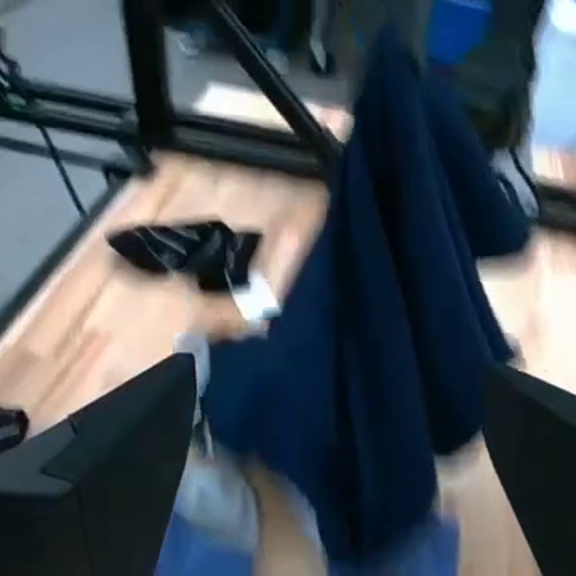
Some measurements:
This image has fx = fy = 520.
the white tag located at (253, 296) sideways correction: left: 4.5 cm
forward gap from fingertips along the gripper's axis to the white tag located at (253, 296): 34.9 cm
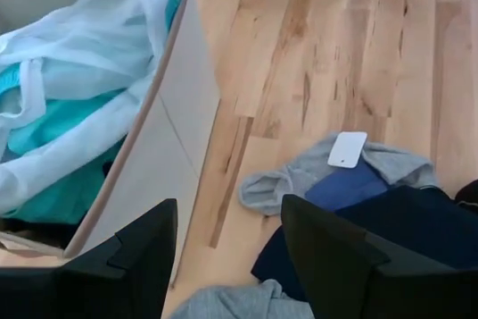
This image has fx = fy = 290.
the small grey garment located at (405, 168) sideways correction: right: 21.0 cm
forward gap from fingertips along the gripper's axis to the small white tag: 24.4 cm
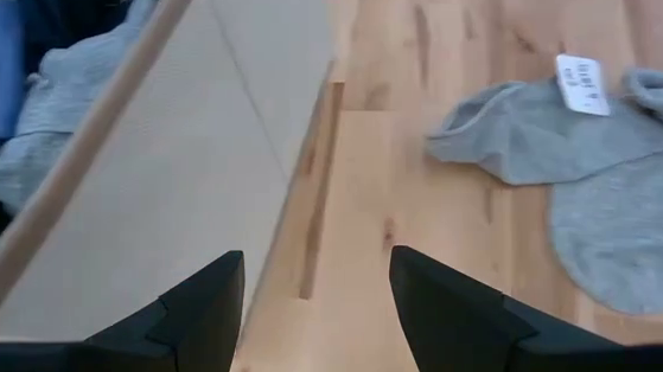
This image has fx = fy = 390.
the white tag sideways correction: right: 20.9 cm
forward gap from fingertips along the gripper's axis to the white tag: 20.5 cm
